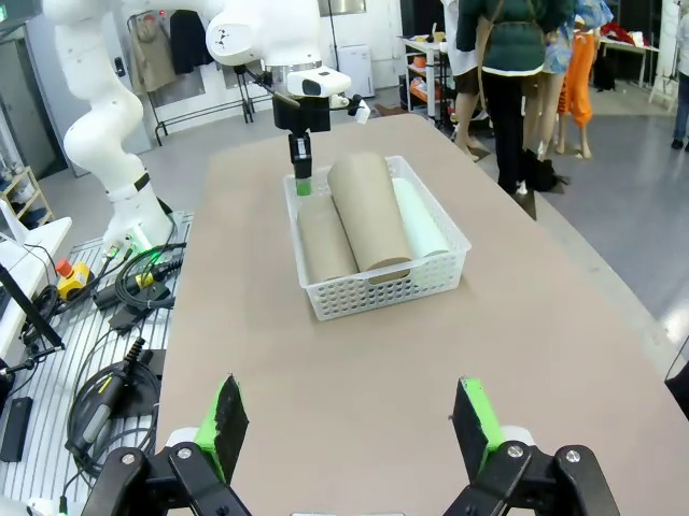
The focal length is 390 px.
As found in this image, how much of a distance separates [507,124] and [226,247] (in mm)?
1756

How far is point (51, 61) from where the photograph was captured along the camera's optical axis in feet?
8.496

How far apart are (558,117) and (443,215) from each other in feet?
8.886

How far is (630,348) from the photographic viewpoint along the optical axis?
0.389 m

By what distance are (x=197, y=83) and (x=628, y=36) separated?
16.608 ft

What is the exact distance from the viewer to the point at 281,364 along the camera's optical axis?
0.449 metres

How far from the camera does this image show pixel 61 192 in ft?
10.714

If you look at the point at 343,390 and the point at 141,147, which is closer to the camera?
the point at 343,390

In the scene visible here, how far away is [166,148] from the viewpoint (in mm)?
3509

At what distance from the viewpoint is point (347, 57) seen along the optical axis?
350.1 cm

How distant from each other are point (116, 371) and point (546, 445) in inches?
25.65

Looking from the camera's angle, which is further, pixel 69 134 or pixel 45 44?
pixel 45 44

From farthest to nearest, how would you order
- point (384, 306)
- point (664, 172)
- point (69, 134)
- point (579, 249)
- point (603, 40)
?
point (603, 40)
point (664, 172)
point (579, 249)
point (69, 134)
point (384, 306)

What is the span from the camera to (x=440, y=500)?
1.014ft

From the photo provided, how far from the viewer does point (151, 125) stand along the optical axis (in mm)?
3514

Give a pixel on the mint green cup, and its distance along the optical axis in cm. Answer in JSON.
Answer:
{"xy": [422, 228], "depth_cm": 50.0}

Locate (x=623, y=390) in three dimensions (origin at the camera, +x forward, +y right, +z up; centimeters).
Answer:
(35.1, 31.8, -13.7)

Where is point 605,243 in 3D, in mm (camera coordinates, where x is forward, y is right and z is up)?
(1766, 1391, 149)
